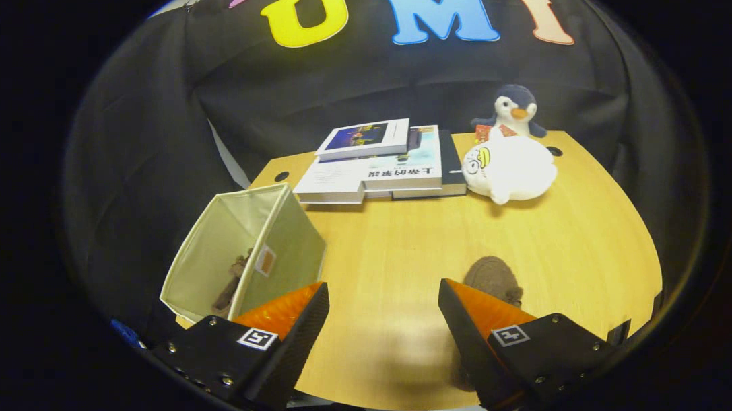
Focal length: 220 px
Quick one: how much further out is the spot at 211,220 than the spot at 563,281 (m)? 0.130
Quick one: depth of the spot at 328,144 (m)? 0.573
Tell me the distance from the viewpoint to the spot at 501,233. I need it in m. 0.340
What is the distance between the spot at 211,220 and the spot at 328,144, measured point to point (m)? 0.371
What's the 3D distance the spot at 563,281 to the spot at 302,112 (m)? 0.950
From where this photo was taken, how far away is the spot at 302,112 (m)? 0.757
